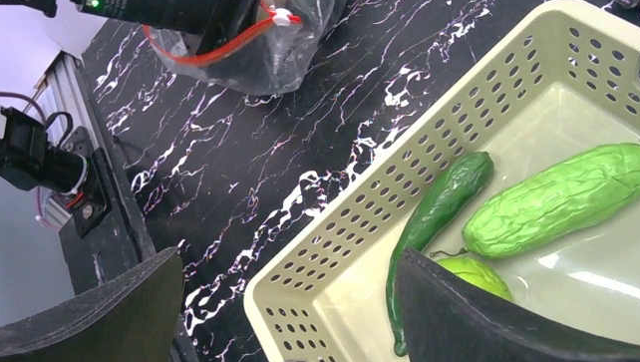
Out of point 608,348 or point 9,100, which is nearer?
point 608,348

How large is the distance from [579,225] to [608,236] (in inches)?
1.15

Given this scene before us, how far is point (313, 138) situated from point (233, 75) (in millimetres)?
114

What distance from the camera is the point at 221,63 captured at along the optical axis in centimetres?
43.8

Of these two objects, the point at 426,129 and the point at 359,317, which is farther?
the point at 359,317

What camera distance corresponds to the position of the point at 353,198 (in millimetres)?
308

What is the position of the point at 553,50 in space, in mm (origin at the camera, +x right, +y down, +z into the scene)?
(157, -88, 303)

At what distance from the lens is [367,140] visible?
1.342ft

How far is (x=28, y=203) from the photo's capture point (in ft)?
2.340

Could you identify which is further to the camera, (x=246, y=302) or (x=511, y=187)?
(x=246, y=302)

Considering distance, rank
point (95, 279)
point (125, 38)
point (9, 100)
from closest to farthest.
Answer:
point (95, 279), point (125, 38), point (9, 100)

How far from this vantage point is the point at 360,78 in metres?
0.436

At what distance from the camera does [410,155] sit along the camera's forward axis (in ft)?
1.011

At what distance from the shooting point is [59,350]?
0.220 ft

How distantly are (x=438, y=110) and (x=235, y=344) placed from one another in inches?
11.28

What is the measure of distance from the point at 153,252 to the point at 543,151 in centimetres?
42.6

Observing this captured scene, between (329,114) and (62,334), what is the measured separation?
0.385 metres

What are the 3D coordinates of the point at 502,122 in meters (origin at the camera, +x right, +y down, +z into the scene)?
(0.139, -0.044, 0.339)

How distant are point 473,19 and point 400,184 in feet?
0.580

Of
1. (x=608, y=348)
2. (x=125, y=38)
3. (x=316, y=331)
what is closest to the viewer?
(x=608, y=348)

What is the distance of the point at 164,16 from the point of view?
38.3 centimetres

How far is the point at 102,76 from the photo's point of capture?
71.5 centimetres

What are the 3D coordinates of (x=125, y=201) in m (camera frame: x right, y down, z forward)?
(-0.266, 0.028, 0.572)
